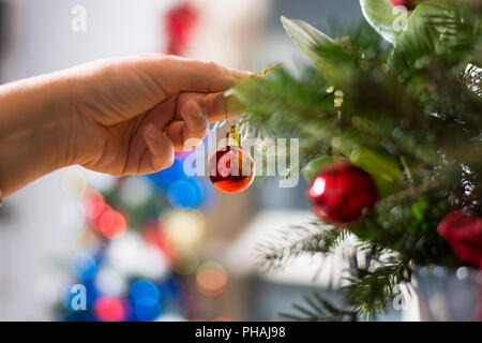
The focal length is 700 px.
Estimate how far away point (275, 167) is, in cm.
46.8
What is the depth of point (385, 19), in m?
0.455
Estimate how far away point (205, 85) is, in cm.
54.0
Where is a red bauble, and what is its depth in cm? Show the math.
Location: (342, 192)
Edges: (310, 198), (375, 185)
Size in the image = sqrt((375 - 310)**2 + (198 - 185)**2) = 66 px
Actual size ~ 3.9 cm
Depth = focal length * actual size / size in the image = 700 * 3.9 / 66 = 41.4 cm
